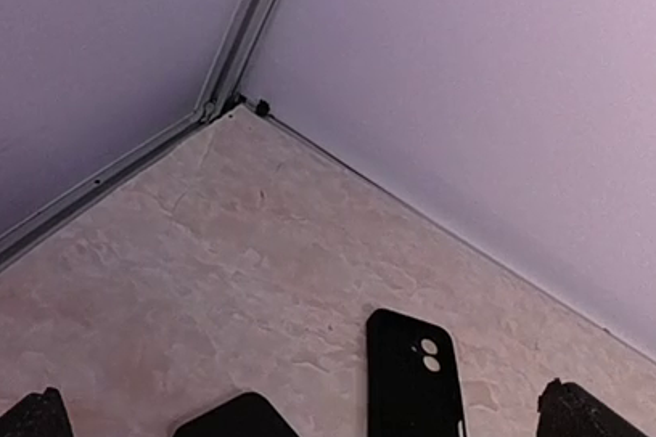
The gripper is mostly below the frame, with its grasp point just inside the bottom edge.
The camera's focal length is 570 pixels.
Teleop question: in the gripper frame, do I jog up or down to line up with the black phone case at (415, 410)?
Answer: down
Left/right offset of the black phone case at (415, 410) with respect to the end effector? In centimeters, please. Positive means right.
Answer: +8.5
